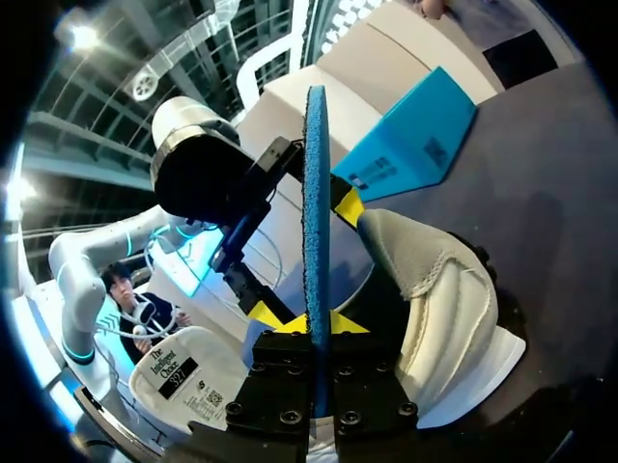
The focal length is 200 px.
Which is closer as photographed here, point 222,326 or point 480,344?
point 480,344

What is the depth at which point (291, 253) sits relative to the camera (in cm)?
197.7

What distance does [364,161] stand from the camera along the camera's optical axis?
413 mm

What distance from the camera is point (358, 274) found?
340mm

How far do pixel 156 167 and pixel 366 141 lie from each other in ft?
1.123

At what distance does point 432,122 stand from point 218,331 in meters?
2.403

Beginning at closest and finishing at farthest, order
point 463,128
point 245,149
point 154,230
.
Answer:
1. point 463,128
2. point 154,230
3. point 245,149

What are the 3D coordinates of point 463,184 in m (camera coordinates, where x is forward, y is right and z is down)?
(0.234, 0.202, -0.076)

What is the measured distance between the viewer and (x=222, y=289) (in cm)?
169.1

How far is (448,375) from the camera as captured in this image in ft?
0.198

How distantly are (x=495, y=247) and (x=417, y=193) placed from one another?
0.767 ft

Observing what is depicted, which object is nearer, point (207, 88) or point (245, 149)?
point (245, 149)

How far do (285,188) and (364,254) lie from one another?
1.572 meters

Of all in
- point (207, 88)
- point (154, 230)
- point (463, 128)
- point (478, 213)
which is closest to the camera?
point (478, 213)

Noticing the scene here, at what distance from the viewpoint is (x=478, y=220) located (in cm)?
17.3

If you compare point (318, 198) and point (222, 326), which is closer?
point (318, 198)

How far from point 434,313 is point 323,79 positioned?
88.59 inches

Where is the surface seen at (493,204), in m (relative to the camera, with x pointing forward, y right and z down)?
(0.160, 0.186, -0.035)

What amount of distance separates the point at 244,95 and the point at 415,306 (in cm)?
568.1

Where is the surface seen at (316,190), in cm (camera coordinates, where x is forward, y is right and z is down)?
(7.8, -0.2, -1.8)

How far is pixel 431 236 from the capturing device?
0.081 meters

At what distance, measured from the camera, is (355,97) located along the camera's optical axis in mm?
1721

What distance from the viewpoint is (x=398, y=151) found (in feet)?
1.011
